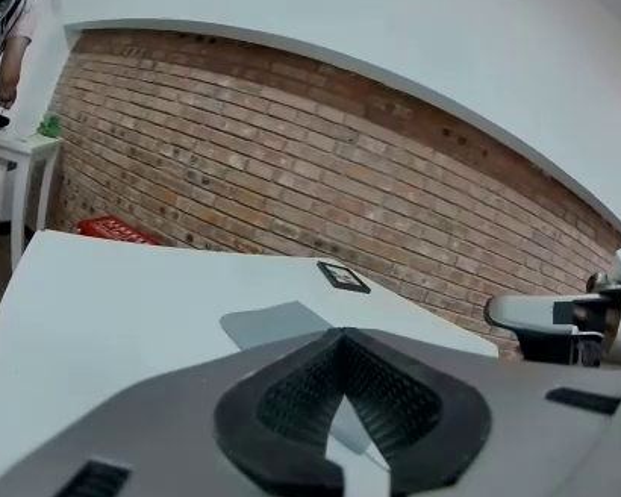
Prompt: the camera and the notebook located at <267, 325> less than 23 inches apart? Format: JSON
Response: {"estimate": true}

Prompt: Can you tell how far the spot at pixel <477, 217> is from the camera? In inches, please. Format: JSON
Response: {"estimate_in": 30.3}

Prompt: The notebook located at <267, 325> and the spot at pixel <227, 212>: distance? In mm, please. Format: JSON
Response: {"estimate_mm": 629}

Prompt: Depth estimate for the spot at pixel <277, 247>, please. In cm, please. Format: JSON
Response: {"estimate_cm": 86.4}

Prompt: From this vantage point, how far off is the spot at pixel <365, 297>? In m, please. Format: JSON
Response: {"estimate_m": 0.577}

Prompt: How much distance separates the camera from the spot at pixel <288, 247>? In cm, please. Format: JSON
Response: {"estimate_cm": 86.0}

